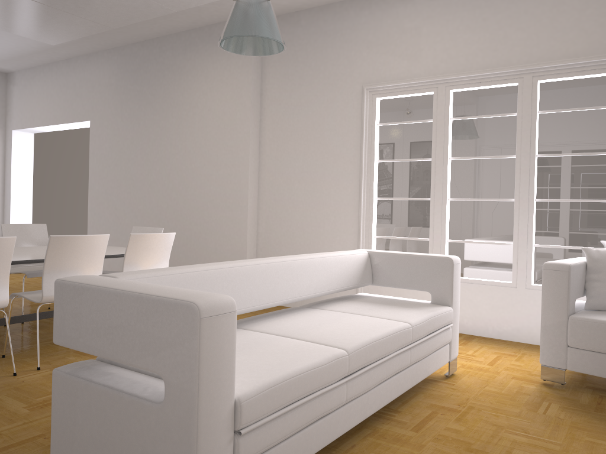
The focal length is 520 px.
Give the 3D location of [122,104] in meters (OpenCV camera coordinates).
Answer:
(-2.64, -1.63, 7.69)

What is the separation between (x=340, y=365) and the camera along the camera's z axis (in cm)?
232

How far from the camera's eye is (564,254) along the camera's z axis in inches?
182

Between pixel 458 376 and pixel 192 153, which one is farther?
pixel 192 153

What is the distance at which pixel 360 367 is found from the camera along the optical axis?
2490 mm

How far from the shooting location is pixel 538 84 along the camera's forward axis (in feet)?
15.6

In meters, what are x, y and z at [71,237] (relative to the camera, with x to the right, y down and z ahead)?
(-1.63, 0.15, 3.69)

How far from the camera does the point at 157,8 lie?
576 cm

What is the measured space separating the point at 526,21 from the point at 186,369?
4.54m

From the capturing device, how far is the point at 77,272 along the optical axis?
3824 mm

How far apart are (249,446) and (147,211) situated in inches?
235

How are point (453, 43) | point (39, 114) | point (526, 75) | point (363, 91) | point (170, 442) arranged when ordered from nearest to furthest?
point (170, 442)
point (526, 75)
point (453, 43)
point (363, 91)
point (39, 114)

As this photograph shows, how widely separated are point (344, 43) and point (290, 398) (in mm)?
4655

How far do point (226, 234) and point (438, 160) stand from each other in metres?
2.76

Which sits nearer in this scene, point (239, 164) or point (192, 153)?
point (239, 164)

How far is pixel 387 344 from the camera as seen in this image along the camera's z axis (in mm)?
2727

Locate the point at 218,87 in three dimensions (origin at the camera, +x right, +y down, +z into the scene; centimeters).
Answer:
(-107, -162, 663)

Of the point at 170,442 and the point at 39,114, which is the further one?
the point at 39,114

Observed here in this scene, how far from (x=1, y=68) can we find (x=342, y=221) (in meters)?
7.18

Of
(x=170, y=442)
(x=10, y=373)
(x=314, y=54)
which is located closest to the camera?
(x=170, y=442)

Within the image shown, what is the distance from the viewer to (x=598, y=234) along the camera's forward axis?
448 centimetres

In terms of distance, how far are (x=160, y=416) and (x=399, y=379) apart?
62.6 inches

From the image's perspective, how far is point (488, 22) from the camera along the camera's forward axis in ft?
16.3
